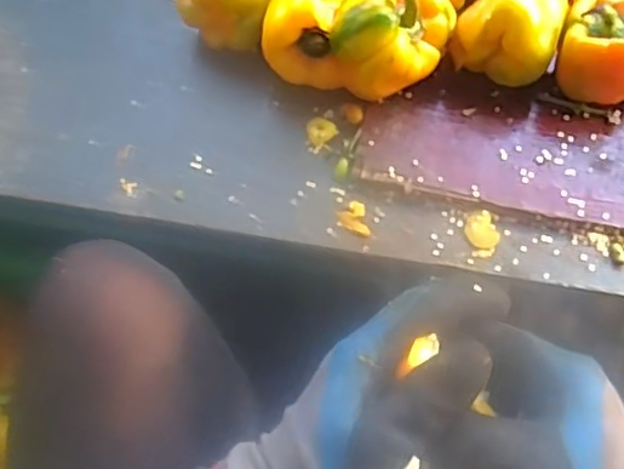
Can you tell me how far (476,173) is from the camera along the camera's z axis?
539mm

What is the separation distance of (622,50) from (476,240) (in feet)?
0.580

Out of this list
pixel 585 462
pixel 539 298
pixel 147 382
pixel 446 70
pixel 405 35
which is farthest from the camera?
pixel 539 298

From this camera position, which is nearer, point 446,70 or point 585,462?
point 585,462

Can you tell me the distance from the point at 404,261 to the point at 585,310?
0.387 m

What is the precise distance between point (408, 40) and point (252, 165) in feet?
0.506

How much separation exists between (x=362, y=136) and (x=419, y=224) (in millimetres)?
86

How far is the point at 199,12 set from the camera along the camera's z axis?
57.9 cm

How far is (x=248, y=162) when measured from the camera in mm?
563

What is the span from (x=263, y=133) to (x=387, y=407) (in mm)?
297

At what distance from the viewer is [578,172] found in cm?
53.7

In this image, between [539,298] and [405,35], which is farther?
[539,298]

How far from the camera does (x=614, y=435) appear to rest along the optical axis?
31.8 cm

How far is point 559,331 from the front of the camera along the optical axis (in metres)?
0.818

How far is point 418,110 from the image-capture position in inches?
22.32

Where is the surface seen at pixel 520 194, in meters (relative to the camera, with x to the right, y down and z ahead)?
(0.160, -0.031, 0.529)

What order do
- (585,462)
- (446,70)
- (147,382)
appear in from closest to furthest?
(585,462) → (147,382) → (446,70)

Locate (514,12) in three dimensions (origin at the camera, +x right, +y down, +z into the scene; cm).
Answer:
(15.0, -16.4, 51.4)

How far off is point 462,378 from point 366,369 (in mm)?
51

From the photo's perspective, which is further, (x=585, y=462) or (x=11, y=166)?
(x=11, y=166)

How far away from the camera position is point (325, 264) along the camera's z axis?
526 millimetres

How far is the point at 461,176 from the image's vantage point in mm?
538

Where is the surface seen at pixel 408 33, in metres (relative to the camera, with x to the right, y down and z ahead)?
(0.073, -0.152, 0.527)
